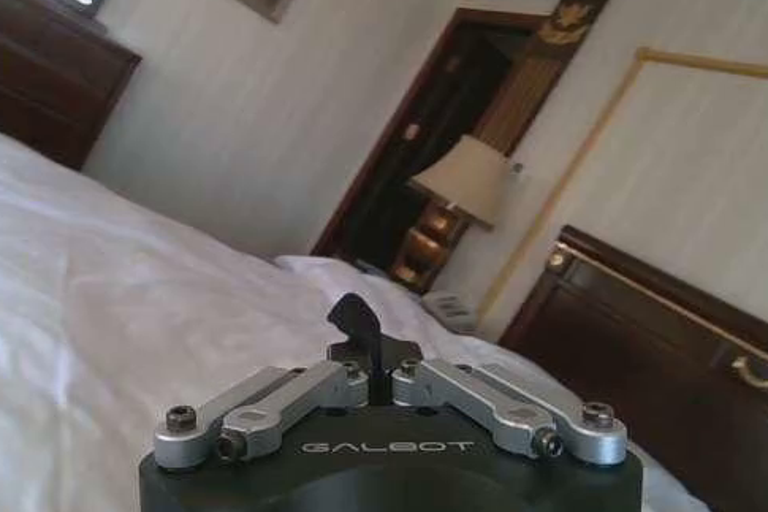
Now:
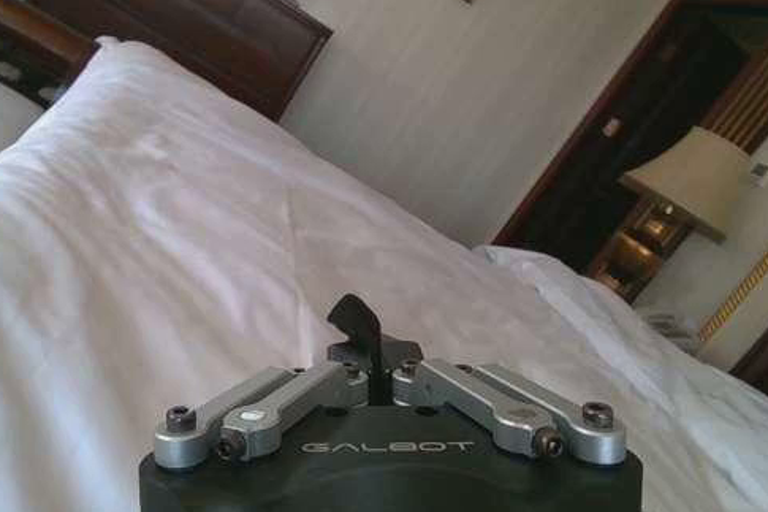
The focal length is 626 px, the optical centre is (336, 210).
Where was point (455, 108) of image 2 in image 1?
[270, 122]
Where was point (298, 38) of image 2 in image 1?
[107, 65]
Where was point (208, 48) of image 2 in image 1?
[12, 77]
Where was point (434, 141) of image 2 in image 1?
[253, 154]
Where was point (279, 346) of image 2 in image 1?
[38, 382]
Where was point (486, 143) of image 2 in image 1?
[302, 152]
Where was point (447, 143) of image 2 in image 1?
[265, 154]
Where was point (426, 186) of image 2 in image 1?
[250, 196]
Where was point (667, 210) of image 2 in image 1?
[448, 207]
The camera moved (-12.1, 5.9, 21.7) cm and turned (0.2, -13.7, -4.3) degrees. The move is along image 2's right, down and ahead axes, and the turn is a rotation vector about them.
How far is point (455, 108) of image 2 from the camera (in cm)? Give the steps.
Match in image 1: (270, 122)
Lens distortion: small
With the camera's turn undone = (270, 122) rotated by (-0.2, 13.7, 4.3) degrees = (427, 125)
Parallax in x = 427 - 455 = -28 px
Pixels from centre = 427 - 336 = 91 px
Depth = (focal length × move right - pixels from centre × move ahead) / parallax = (626 × (-12.1) - 91 × 21.7) / (-28) = (-7574.6 - 1974.7) / (-28) = -9549.3 / (-28) = 341.0 cm
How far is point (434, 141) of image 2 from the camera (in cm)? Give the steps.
Match in image 1: (253, 154)
Lens distortion: small
With the camera's turn undone = (253, 154) rotated by (-0.2, 13.7, 4.3) degrees = (408, 156)
Parallax in x = 408 - 434 = -26 px
Pixels from centre = 408 - 336 = 72 px
Depth = (focal length × move right - pixels from centre × move ahead) / parallax = (626 × (-12.1) - 72 × 21.7) / (-26) = (-7574.6 - 1562.4) / (-26) = -9137 / (-26) = 351.4 cm
